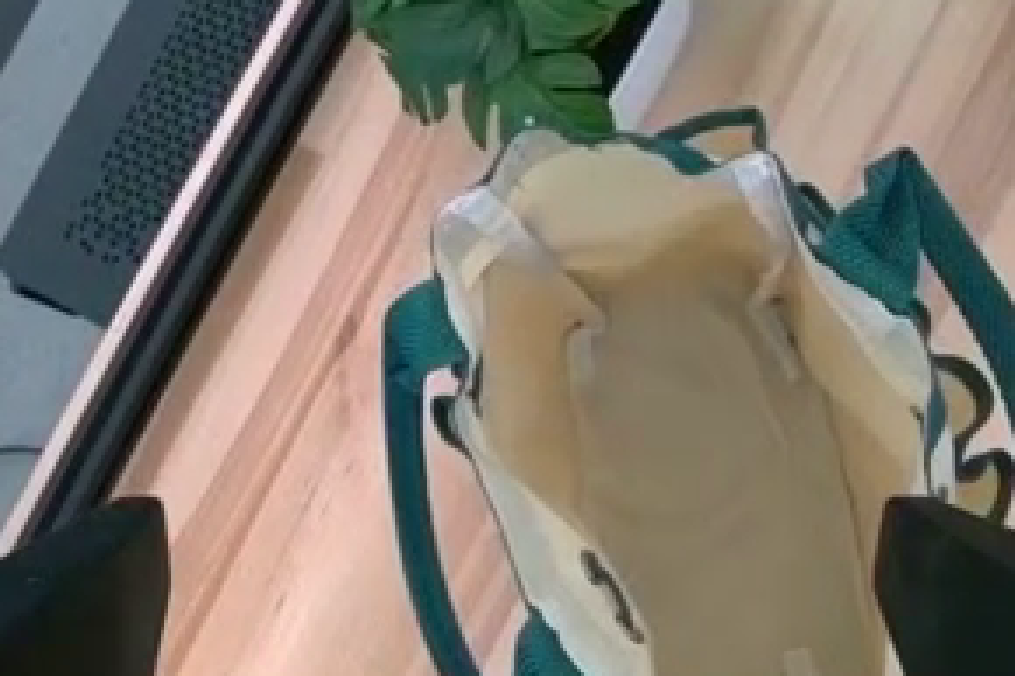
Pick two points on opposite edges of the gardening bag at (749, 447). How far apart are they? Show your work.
Actual size ≈ 18.5 cm
Endpoints: (434, 658), (999, 281)
Apparent size = √((999 − 434)² + (658 − 281)²) = 679 px
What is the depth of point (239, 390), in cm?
48.9
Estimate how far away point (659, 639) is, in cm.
41.4
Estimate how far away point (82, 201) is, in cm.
72.7
